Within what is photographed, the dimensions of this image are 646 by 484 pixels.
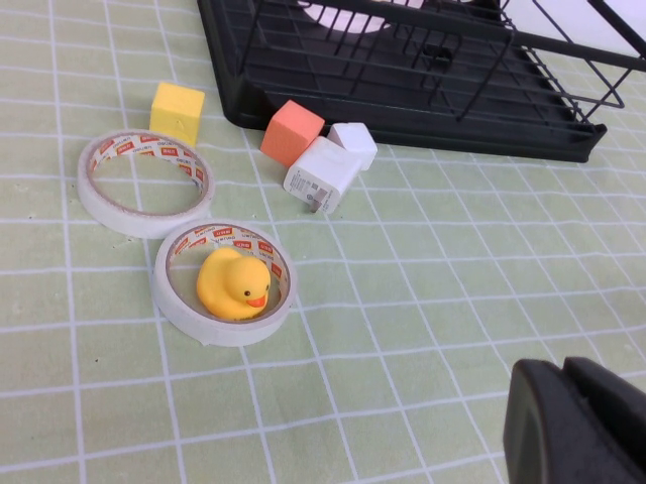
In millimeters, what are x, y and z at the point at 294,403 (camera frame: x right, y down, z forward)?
(-15, 92, 363)

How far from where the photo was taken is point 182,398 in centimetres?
34.4

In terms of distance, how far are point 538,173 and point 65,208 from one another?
461 mm

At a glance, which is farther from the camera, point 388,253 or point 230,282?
point 388,253

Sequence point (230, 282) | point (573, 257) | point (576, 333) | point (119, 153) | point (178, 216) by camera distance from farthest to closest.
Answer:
point (573, 257), point (576, 333), point (119, 153), point (178, 216), point (230, 282)

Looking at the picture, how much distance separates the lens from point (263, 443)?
1.119ft

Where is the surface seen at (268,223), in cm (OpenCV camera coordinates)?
(-3.7, -2.0, 45.7)

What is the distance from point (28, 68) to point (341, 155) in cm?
25.5

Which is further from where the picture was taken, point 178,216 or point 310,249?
point 310,249

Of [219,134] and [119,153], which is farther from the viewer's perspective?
[219,134]

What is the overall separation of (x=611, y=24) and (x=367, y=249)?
0.423 metres

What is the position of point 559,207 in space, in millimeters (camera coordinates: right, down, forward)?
(238, -42, 606)

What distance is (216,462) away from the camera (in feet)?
1.069

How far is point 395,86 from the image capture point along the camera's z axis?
627mm

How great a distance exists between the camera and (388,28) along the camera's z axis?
0.728 meters

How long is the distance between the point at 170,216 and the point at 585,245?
1.277 feet

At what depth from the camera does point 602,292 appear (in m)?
0.537

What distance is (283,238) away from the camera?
451 millimetres

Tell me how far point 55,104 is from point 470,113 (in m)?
0.396

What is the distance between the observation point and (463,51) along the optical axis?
750 mm

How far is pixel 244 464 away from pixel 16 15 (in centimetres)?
42.9

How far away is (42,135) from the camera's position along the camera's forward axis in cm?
44.0

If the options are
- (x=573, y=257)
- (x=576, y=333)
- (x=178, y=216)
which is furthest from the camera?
(x=573, y=257)
